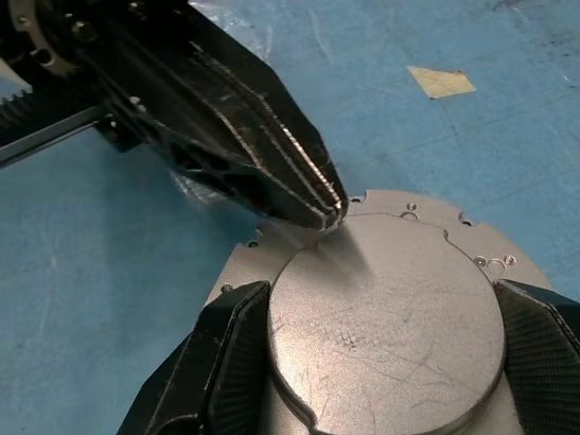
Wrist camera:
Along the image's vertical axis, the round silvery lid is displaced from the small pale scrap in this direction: down.
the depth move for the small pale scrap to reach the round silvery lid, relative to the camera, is closer
